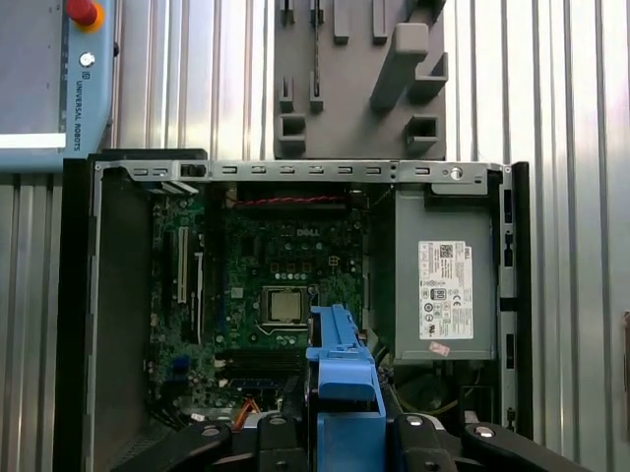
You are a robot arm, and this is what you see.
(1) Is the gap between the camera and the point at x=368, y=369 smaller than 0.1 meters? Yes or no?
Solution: no
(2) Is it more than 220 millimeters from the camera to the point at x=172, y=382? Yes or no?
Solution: yes
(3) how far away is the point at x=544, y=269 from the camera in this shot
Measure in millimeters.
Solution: 465 millimeters or so.
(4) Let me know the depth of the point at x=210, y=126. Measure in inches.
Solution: Roughly 18.4 inches from the viewpoint.
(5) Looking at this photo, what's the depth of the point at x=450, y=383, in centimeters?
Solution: Somewhere near 45.0 centimeters.
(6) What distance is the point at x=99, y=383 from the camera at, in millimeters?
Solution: It's 304 millimeters away.
